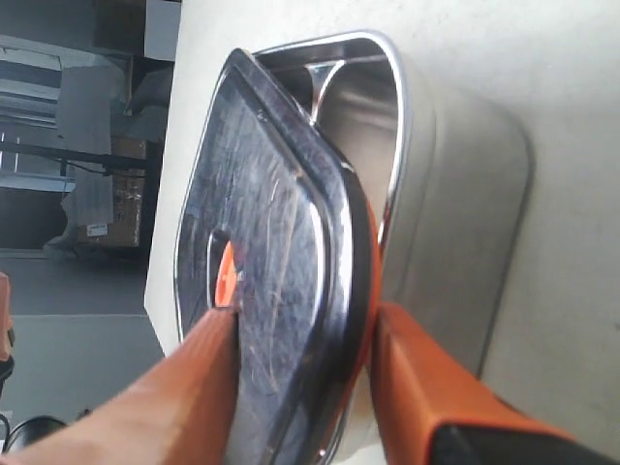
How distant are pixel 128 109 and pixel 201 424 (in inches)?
91.50

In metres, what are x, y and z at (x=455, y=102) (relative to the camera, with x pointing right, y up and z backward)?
(0.045, 0.034, -0.148)

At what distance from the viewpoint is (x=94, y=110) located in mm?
1973

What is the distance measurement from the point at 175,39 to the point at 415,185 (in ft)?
5.730

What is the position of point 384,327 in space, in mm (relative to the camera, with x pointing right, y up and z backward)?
(16, -25, -104)

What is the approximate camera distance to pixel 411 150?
0.418 feet

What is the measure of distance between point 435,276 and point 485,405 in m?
0.073

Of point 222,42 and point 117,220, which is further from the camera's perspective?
point 117,220

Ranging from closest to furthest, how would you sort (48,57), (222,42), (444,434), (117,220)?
(444,434), (222,42), (117,220), (48,57)

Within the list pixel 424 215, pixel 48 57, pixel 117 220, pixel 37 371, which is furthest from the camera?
pixel 48 57

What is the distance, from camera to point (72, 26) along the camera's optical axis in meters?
2.817

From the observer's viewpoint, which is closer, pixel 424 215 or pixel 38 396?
pixel 424 215

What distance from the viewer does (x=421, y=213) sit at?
5.32 inches

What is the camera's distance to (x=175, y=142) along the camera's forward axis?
820 millimetres

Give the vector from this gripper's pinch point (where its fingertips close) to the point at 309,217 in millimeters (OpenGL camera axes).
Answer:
(1, 31, -15)

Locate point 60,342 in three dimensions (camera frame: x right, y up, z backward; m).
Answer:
(-0.812, -0.423, -1.578)

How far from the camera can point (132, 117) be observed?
2158 millimetres

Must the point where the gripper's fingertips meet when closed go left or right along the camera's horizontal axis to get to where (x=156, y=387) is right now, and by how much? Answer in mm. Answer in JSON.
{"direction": "left", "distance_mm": 24}

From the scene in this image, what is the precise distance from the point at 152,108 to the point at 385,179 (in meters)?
2.090

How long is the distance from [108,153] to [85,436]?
1992 millimetres

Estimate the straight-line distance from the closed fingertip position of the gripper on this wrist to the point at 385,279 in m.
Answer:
0.029

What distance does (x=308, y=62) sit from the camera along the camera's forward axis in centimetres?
21.2

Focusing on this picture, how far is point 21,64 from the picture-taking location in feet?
12.579

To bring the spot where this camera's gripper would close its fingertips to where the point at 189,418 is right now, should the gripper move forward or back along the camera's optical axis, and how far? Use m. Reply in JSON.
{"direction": "back", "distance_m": 0.047}

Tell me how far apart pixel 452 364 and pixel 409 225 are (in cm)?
5.1

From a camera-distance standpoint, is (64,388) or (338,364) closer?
(338,364)

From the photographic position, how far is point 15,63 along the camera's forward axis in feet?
12.544
